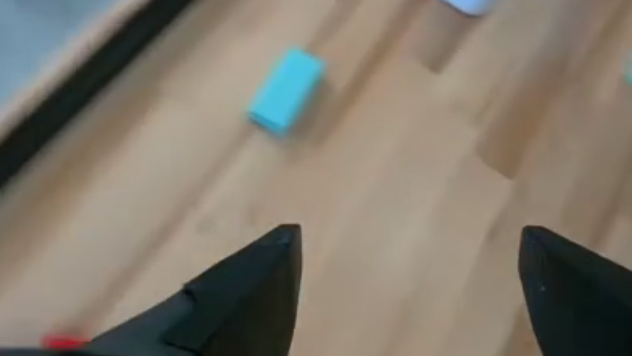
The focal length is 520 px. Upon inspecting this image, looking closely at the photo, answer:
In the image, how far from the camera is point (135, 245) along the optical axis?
0.335 metres

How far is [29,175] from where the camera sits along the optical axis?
0.340m

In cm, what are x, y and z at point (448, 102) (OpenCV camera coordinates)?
(10.6, -6.0, 39.9)

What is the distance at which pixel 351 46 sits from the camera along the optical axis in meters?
0.403

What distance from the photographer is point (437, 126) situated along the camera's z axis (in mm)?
391

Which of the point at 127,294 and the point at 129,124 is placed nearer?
the point at 127,294

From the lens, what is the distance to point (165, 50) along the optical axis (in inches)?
14.95

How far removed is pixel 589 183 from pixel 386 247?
18.1 cm

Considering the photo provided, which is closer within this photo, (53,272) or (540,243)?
(540,243)

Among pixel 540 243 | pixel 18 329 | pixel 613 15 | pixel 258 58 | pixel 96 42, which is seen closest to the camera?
pixel 540 243

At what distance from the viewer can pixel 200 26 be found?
1.279 ft

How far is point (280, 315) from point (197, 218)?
267 millimetres

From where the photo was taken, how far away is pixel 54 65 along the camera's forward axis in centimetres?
35.1

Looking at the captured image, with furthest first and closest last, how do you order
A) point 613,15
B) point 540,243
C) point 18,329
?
point 613,15 > point 18,329 > point 540,243

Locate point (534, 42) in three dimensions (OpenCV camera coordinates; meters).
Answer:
(0.192, -0.120, 0.431)

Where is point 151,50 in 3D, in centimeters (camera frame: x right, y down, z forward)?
(-11.6, -9.1, 37.8)

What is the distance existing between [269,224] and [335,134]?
3.25 inches

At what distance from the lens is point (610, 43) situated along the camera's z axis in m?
0.443

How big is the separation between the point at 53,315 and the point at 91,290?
0.077ft

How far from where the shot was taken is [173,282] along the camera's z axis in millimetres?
331

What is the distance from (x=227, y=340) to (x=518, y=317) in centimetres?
33.4

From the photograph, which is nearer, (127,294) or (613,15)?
(127,294)
